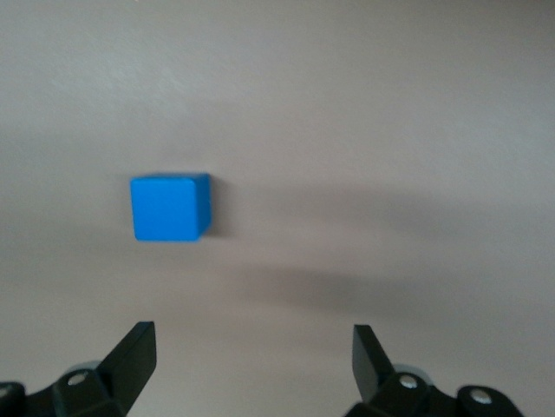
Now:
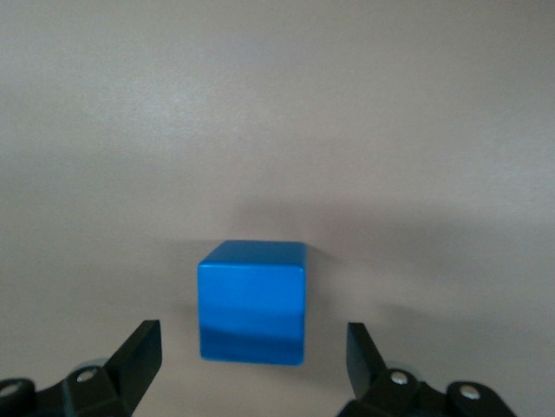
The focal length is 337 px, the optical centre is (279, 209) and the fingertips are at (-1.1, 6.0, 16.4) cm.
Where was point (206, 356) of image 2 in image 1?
[140, 239]
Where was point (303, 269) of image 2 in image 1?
[196, 183]
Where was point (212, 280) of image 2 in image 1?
[141, 192]
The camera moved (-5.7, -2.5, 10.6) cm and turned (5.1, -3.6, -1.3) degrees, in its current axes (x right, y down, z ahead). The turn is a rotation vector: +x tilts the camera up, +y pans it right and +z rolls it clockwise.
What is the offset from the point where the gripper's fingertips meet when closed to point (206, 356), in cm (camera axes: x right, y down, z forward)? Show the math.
Match in image 1: (140, 239)
Lens distortion: small
Corrected for the turn = (140, 239) rotated by (-5.1, 3.6, 1.3) degrees = (162, 266)
Disparity in y = 266 - 356 = -90 px
Pixels from centre = 266 - 209 = 57 px
Depth = (focal length * move down - pixels from centre * move ahead) / disparity = (337 * (-2.5) - 57 * 10.6) / (-90) = (-842.5 - 604.2) / (-90) = -1446.7 / (-90) = 16.1 cm
Right of the camera = (x - centre x) * depth / focal length = (206 - 279) * 16.1 / 337 = -3.5 cm
Down from the camera = (y - centre y) * depth / focal length = (356 - 209) * 16.1 / 337 = 7.0 cm
From the fingertips = (right, down, depth) - fingertips = (-3.5, 7.0, 16.1) - (-1.1, 6.0, 16.4) = (-2.4, 1.0, -0.3) cm
Between the fingers? maybe
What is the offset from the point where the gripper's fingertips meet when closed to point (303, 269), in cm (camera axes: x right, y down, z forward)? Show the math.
Match in image 1: (196, 183)
Lens distortion: small
Corrected for the turn = (196, 183) rotated by (-5.1, 3.6, 1.3) degrees = (219, 212)
Disparity in x = 219 - 303 = -84 px
Pixels from centre = 219 - 279 = -60 px
Depth = (focal length * move right - pixels from centre * move ahead) / disparity = (337 * (-5.7) - (-60) * 10.6) / (-84) = (-1920.9 - (-636)) / (-84) = -1284.9 / (-84) = 15.3 cm
Right of the camera = (x - centre x) * depth / focal length = (303 - 279) * 15.3 / 337 = 1.1 cm
Down from the camera = (y - centre y) * depth / focal length = (269 - 209) * 15.3 / 337 = 2.7 cm
From the fingertips = (right, down, depth) - fingertips = (1.1, 2.7, 15.3) - (-1.1, 6.0, 16.4) = (2.2, -3.3, -1.1) cm
Between the fingers? no
